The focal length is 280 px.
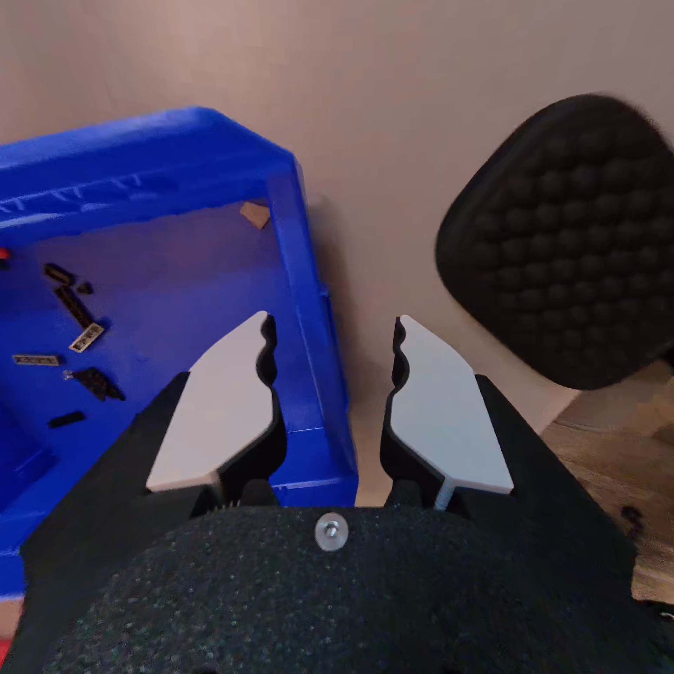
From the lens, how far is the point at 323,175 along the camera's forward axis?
167 mm

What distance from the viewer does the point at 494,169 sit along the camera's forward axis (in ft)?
0.506

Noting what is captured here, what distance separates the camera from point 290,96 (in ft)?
0.499

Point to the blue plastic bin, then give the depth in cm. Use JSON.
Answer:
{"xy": [310, 328], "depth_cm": 15.3}

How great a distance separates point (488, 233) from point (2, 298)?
324 mm

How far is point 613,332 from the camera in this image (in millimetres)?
186

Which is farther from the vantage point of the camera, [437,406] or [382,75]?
[382,75]

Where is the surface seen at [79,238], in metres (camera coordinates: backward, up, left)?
(-0.181, 0.063, 0.165)

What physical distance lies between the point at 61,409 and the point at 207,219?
0.211m

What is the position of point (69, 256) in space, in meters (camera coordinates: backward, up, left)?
(-0.185, 0.053, 0.175)

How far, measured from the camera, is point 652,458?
1209 mm

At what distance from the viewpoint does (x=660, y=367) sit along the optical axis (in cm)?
27.2

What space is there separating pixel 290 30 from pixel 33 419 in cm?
34.0

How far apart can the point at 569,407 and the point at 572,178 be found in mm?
227

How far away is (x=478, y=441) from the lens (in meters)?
0.070

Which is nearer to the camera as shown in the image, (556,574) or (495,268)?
(556,574)

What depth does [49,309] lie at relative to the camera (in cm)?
20.1

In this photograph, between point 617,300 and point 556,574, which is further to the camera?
point 617,300
